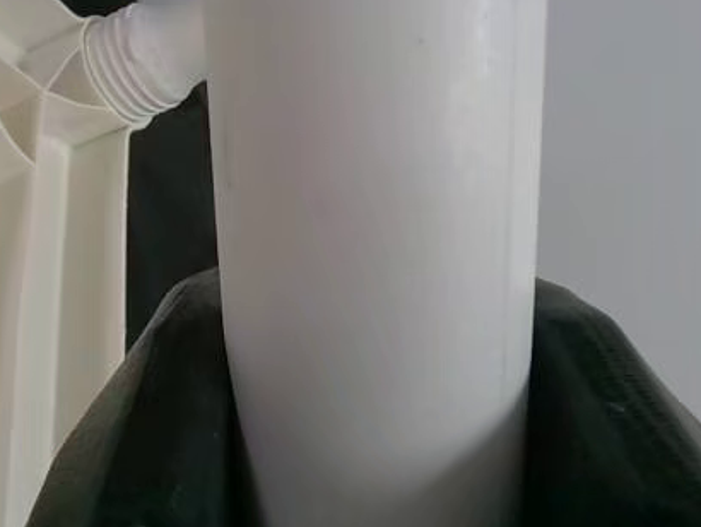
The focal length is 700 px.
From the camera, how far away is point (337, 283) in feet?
0.199

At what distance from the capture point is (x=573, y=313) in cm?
7.3

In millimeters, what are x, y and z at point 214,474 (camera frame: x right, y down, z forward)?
(-12, 19, 61)

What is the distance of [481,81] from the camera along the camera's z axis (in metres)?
0.061

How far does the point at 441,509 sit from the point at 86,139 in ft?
0.939

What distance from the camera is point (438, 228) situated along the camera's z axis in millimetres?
61

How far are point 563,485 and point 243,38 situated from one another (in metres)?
0.050

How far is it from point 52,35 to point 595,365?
301 millimetres

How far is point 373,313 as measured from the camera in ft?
0.199

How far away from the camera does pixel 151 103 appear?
0.322m

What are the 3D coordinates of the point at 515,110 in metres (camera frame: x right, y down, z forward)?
(0.015, -0.014, 0.064)

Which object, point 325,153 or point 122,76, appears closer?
point 325,153

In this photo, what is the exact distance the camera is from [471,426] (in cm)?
6.5

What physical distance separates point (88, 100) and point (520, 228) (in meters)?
0.285

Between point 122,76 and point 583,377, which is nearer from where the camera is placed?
point 583,377

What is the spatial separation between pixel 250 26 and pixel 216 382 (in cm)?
3.3

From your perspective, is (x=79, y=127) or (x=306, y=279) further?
(x=79, y=127)

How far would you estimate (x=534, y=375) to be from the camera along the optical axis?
70 millimetres

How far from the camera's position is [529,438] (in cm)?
7.0

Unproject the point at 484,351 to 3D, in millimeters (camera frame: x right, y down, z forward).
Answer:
(12, 8, 64)
